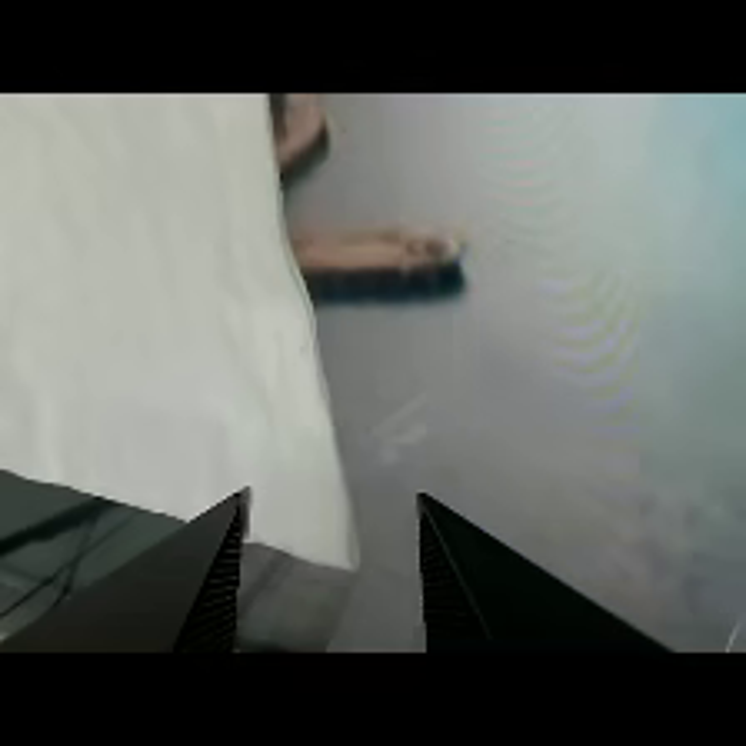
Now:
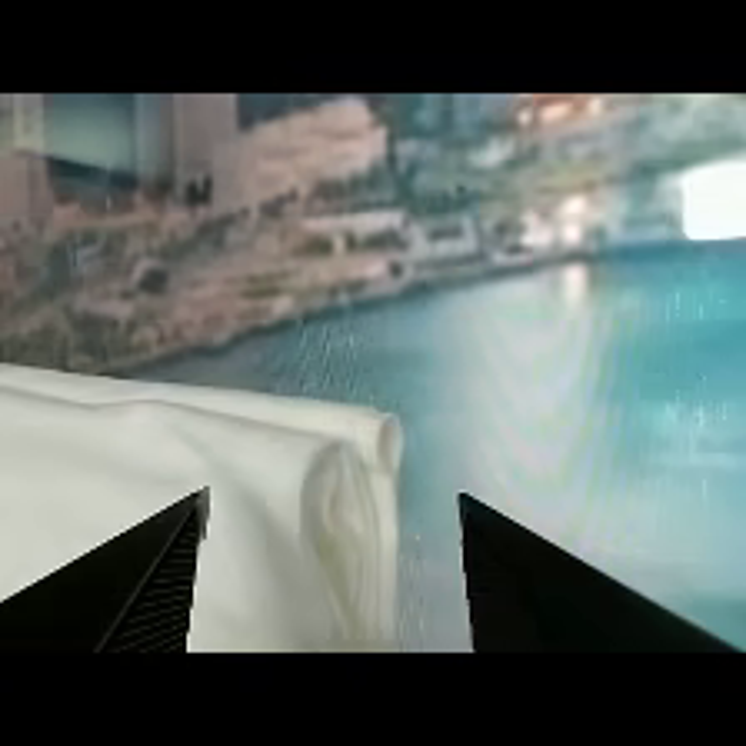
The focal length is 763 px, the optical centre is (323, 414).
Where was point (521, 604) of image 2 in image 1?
on the gripper
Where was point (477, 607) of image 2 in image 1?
on the gripper
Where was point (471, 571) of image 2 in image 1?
on the gripper
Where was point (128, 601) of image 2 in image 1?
on the gripper
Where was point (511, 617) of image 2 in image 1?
on the gripper
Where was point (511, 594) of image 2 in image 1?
on the gripper
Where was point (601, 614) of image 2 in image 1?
on the gripper
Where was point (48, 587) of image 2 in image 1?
on the gripper
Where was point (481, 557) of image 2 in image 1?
on the gripper
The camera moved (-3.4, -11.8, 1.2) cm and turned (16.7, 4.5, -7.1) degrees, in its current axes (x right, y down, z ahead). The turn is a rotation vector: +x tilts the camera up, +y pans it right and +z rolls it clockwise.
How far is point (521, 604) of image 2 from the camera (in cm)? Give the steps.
In image 1: it moves with the camera, so can't triangulate
Estimated depth: about 15.1 cm
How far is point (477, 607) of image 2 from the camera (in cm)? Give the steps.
In image 1: it moves with the camera, so can't triangulate
Estimated depth: about 18.1 cm
